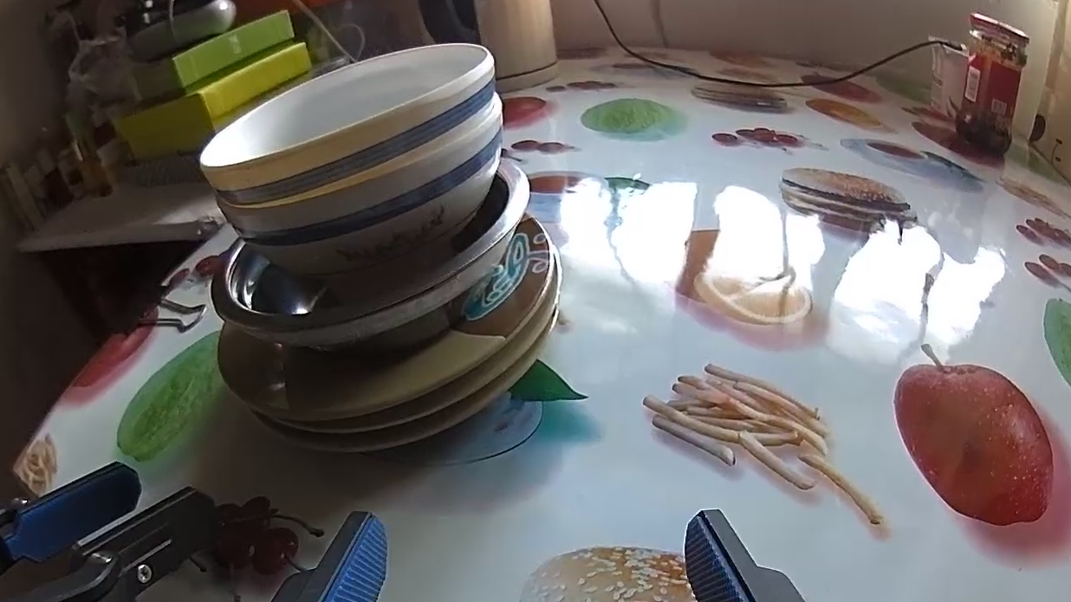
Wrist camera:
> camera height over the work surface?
0.148 m
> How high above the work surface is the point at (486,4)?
0.098 m
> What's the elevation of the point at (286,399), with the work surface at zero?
0.031 m
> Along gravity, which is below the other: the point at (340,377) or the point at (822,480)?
the point at (822,480)
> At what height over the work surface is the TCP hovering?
0.030 m
